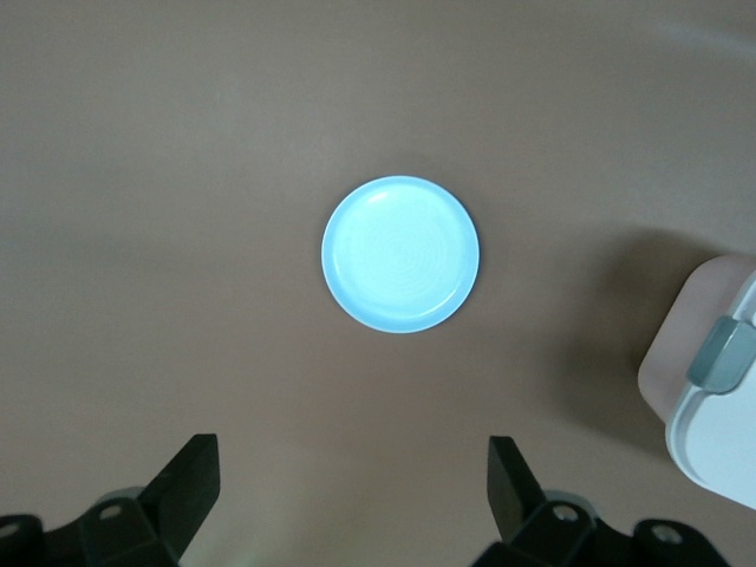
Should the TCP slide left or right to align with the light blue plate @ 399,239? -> right
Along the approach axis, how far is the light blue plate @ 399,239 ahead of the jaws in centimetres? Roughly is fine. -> 39
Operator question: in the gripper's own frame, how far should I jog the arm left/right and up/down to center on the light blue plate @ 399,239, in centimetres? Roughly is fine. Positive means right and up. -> (3, 9)
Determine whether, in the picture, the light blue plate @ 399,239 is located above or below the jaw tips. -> above
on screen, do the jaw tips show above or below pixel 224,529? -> above
